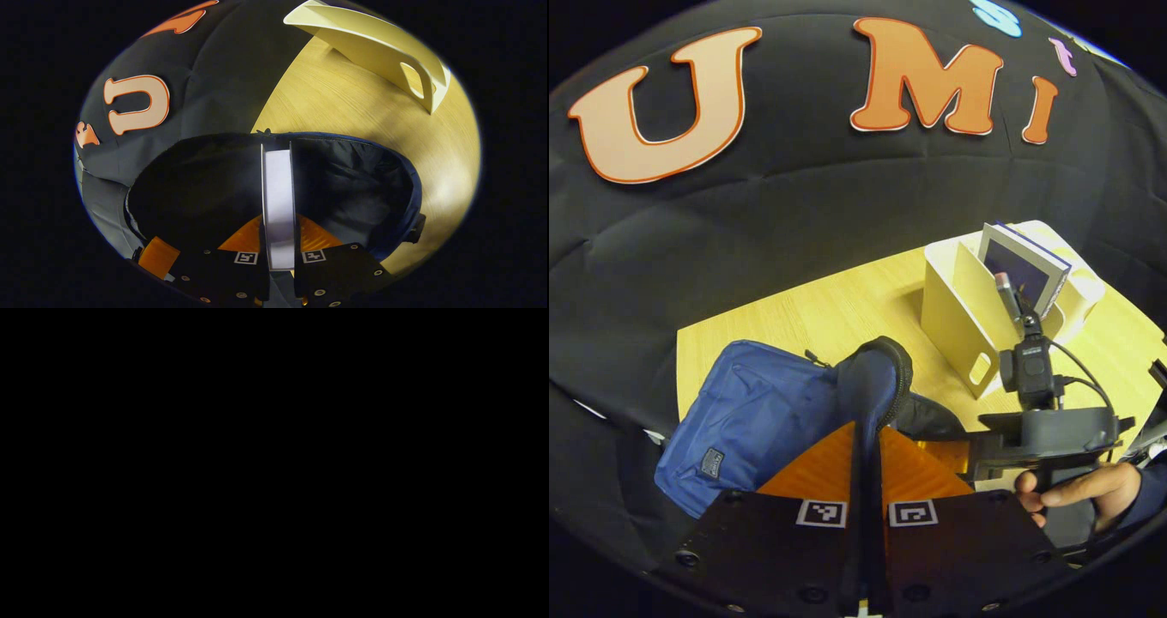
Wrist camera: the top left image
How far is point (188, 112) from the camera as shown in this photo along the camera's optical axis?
40.9 centimetres

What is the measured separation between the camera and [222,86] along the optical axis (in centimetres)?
38.2

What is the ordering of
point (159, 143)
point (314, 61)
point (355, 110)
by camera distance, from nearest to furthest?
point (355, 110) < point (314, 61) < point (159, 143)

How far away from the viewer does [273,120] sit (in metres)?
0.499

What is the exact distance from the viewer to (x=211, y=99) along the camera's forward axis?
40.1 centimetres

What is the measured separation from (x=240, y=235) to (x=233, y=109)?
514mm

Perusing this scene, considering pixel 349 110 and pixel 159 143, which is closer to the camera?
pixel 349 110

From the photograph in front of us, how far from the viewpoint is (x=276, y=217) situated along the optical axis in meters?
0.130

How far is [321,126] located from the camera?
309mm

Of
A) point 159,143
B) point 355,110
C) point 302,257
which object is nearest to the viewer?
point 302,257

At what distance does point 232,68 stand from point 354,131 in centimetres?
41.5

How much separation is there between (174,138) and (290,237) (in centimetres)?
60.2

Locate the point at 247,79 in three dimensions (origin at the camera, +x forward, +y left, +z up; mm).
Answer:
(408, 97, 315)

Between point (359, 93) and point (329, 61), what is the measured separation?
155 mm

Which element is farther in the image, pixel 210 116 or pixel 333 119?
pixel 210 116

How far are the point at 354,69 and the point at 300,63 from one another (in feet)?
0.741

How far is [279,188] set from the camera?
0.142 meters

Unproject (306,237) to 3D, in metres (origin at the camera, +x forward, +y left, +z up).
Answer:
(0.091, -0.026, -0.072)

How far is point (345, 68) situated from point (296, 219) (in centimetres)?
36.3

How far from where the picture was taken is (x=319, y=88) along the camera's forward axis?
1.009ft

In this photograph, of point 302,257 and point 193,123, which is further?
point 193,123

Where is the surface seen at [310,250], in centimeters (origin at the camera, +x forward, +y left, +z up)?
(7.1, -2.4, -7.2)

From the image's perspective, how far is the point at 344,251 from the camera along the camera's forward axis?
0.058 metres
